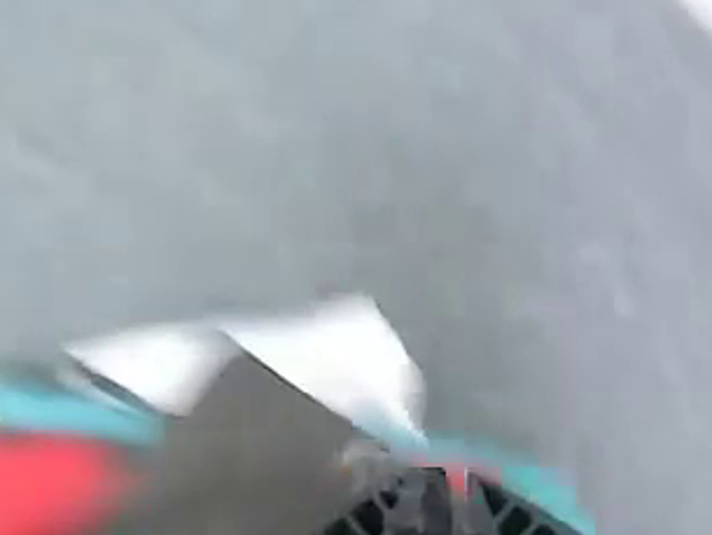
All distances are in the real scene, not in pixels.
<question>Tell me the distance between the spot at pixel [386, 216] and the spot at pixel [122, 290].</question>
<answer>8.6 cm</answer>
<question>Please estimate how far the spot at pixel [85, 295] lies from the spot at pixel [484, 171].</question>
<answer>13.6 cm</answer>
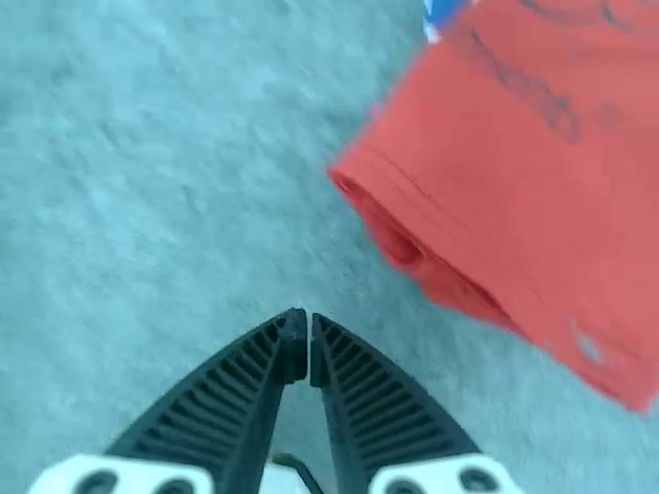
<question>Tell me the distance between the spot at pixel [612, 249] and the red shirt at [515, 144].</question>
<answer>5.6 cm</answer>
<question>Please estimate how far the spot at pixel [519, 430] lies from the spot at pixel [55, 122].</question>
<answer>29.5 cm</answer>
